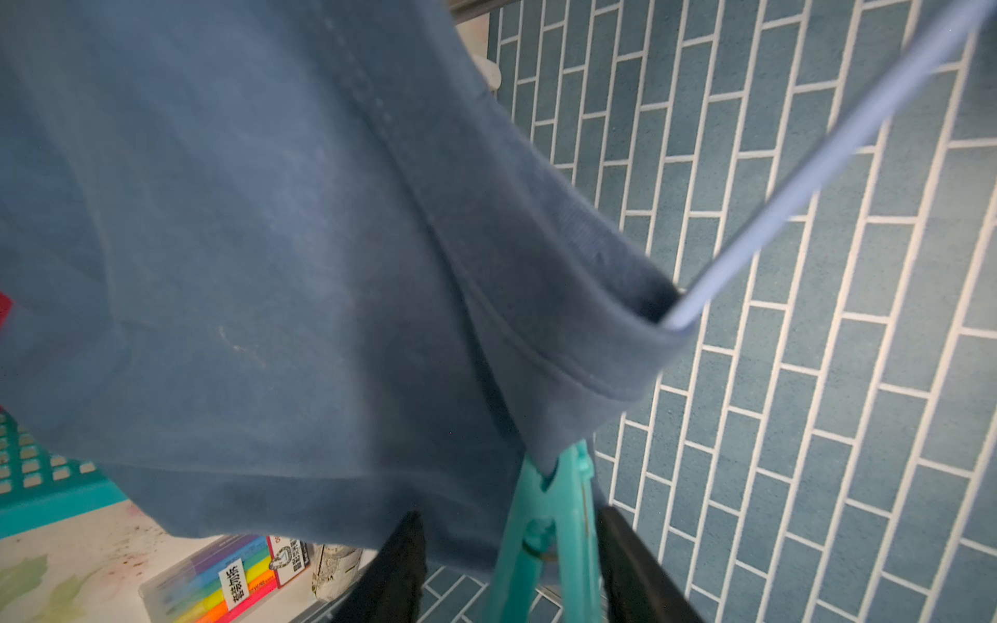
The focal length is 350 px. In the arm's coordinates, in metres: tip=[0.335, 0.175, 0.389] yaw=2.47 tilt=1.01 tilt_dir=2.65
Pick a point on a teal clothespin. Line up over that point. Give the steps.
Teal clothespin: at (552, 515)
Spot straight below the gripper: (506, 523)
Gap right in the picture ≈ 0.000 m
Gap up in the picture ≈ 0.009 m
Picture right, in the arm's axes = (cos(yaw), sin(yaw)) = (cos(2.47), sin(2.47)) = (-0.783, 0.622)
Picture up, in the arm's axes = (-sin(yaw), cos(yaw)) = (-0.622, -0.783)
Move = gap right × picture right + gap up × picture up = 0.000 × (-0.783, 0.622) + 0.009 × (-0.622, -0.783) = (-0.006, -0.007) m
Target = tip + move = (0.335, 0.175) + (-0.006, -0.007) = (0.329, 0.168) m
Distance to move = √((-0.006)² + (-0.007)²) = 0.009 m
Lined up before moving (within 0.02 m)? 0.009 < 0.02, so yes
